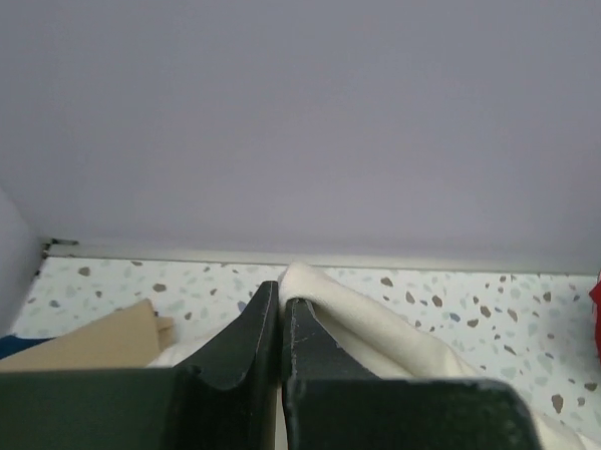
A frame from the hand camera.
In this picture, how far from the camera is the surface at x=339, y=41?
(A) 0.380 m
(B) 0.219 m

A

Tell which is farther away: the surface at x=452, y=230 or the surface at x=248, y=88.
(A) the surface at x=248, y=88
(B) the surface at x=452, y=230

B

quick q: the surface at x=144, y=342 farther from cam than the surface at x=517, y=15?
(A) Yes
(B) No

A

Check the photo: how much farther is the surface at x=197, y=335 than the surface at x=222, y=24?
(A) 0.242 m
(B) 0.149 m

B

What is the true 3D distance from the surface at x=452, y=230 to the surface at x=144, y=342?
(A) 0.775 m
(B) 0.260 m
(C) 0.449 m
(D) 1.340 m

C

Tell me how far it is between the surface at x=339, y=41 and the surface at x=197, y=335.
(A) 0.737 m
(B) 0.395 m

B

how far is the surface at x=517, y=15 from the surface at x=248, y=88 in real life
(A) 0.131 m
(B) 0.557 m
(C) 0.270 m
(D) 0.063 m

C

